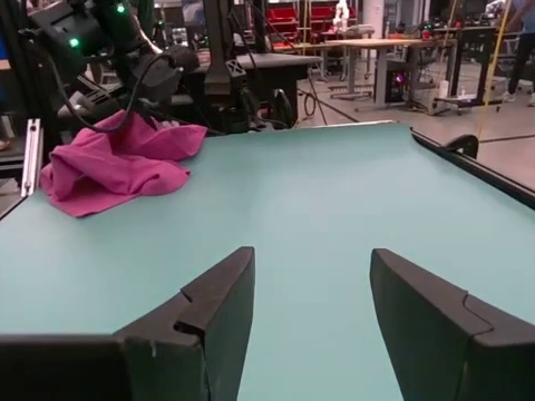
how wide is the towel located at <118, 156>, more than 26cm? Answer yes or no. No
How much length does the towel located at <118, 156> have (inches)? It measures roughly 11.3in.
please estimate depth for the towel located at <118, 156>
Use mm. The camera is 601mm from the towel located at <118, 156>.
